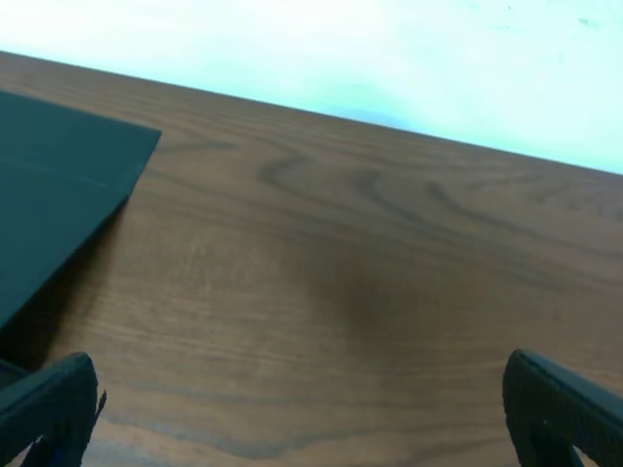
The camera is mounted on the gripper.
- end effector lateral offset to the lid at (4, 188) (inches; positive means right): -10
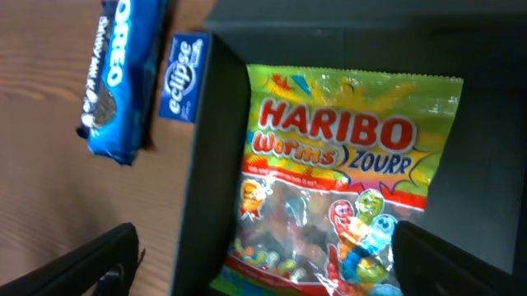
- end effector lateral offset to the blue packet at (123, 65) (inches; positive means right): -5
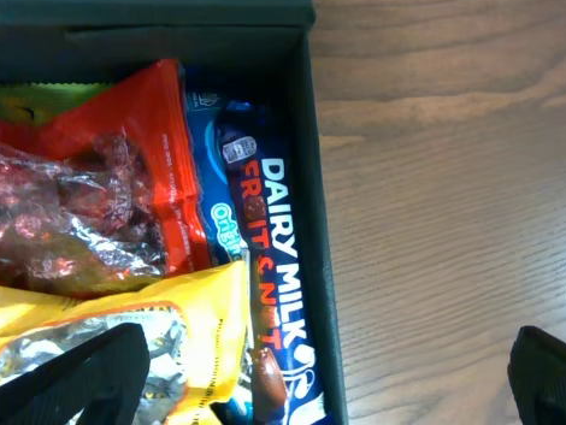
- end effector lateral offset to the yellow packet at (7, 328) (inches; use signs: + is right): -4
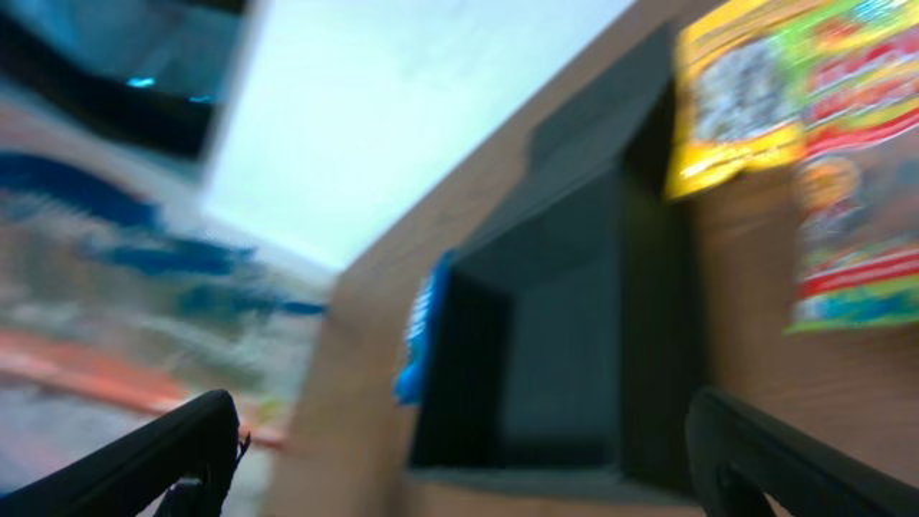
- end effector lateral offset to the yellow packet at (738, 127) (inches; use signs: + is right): +7
